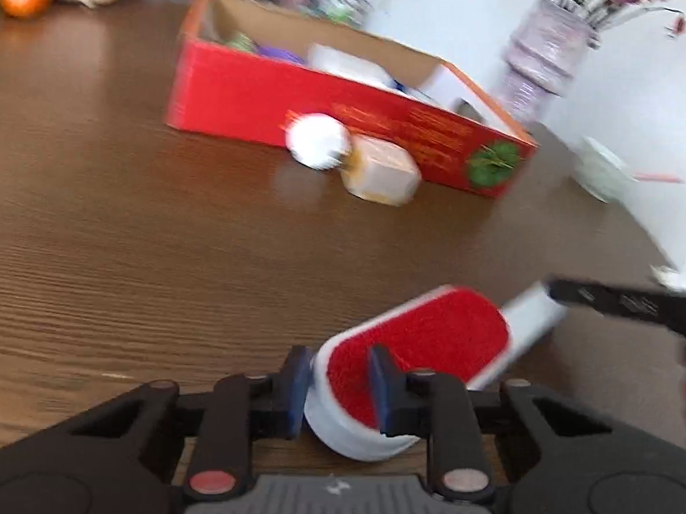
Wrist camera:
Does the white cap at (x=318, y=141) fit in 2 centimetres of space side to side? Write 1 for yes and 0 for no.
0

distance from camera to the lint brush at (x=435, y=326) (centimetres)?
The depth is 19.3 centimetres.

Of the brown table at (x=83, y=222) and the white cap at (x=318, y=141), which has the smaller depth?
the brown table

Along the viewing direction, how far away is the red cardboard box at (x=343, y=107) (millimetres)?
Maybe 308 millimetres.

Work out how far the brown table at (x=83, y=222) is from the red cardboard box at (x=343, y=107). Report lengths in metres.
Straight line: 0.197 metres.

